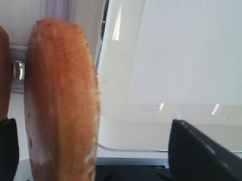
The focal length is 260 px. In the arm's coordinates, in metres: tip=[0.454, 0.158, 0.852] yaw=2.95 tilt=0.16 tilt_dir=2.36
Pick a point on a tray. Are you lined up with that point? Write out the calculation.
Tray: pixel (185, 35)
Spot straight below the gripper: (93, 130)
Error right in the image ~ 0.078 m
Error up in the image ~ 0.019 m
Image right, in the arm's axes = (cos(yaw), sin(yaw)) = (cos(2.95), sin(2.95)) = (-0.982, 0.190)
Image up, in the arm's axes = (-sin(yaw), cos(yaw)) = (-0.190, -0.982)
Move = error right * image right + error up * image up = 0.078 * (-0.982, 0.190) + 0.019 * (-0.190, -0.982) = (-0.080, -0.004) m
Goal = tip + move = (0.454, 0.158) + (-0.080, -0.004) = (0.374, 0.154) m
Distance to move = sqrt((-0.080)**2 + (-0.004)**2) = 0.080 m
Lined up (within 0.02 m)? 0.080 >= 0.02, so no
